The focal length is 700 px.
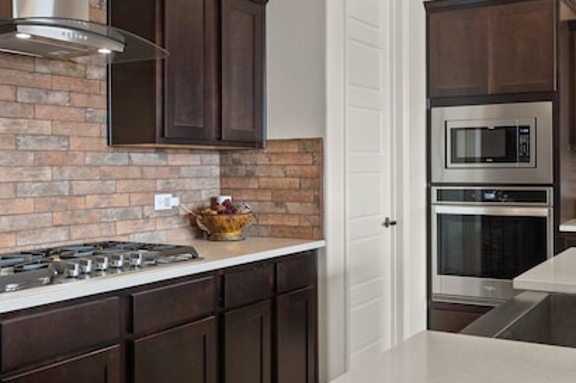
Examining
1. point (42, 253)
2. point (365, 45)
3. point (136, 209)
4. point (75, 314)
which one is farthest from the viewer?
point (365, 45)

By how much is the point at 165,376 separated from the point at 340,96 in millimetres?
1839

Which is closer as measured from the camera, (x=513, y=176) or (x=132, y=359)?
(x=132, y=359)

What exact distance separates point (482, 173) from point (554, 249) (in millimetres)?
674

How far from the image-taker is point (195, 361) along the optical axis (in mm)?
2850

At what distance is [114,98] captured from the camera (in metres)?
3.29

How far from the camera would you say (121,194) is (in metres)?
3.39

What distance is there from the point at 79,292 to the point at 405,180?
110 inches

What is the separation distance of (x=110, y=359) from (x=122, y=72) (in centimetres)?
139

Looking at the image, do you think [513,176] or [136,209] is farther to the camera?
[513,176]

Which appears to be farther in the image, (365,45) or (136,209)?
(365,45)

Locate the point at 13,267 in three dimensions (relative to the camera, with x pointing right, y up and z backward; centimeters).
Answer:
(-92, -25, -241)

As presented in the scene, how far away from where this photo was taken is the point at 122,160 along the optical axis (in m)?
3.40

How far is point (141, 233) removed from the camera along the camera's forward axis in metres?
3.52

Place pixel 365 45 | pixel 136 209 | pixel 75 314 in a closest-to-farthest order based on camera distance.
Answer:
pixel 75 314 < pixel 136 209 < pixel 365 45

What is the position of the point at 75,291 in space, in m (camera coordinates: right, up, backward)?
(-0.68, -0.32, -2.31)

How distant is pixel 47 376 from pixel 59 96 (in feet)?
4.34

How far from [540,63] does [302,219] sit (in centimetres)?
200

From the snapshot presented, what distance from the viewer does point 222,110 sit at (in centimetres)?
353

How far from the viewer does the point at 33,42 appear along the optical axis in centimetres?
273

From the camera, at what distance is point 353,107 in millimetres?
4188

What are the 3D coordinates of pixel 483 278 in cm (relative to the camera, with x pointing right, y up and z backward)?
(133, -59, -472)

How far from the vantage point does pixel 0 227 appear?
9.40ft
